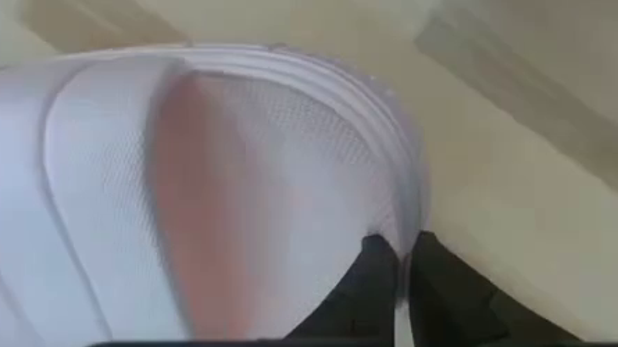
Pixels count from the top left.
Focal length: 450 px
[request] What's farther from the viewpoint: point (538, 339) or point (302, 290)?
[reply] point (302, 290)
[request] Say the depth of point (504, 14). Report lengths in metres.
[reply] around 0.161 meters
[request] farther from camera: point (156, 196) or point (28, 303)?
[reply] point (28, 303)
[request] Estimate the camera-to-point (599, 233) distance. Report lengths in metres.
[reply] around 0.161 meters
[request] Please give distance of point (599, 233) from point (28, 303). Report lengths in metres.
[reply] around 0.206 meters
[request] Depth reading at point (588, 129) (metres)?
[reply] around 0.158 meters
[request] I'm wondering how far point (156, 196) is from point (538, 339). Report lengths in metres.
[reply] around 0.108 meters
